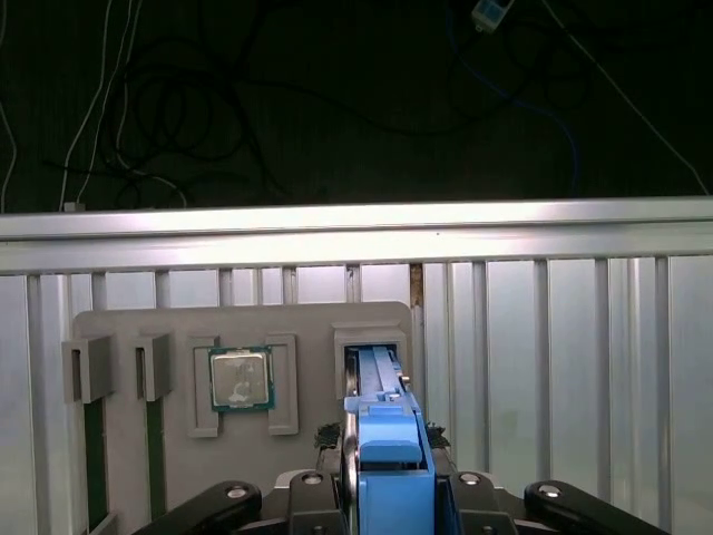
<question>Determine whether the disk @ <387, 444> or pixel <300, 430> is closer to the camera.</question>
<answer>disk @ <387, 444></answer>
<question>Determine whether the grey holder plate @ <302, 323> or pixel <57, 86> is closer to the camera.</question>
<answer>grey holder plate @ <302, 323></answer>
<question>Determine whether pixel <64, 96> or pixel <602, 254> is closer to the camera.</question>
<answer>pixel <602, 254></answer>
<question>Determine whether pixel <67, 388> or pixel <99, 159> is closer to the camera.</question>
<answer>pixel <67, 388></answer>
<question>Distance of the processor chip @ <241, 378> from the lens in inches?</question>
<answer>10.1</answer>
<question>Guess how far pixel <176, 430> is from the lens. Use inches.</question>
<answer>10.5</answer>
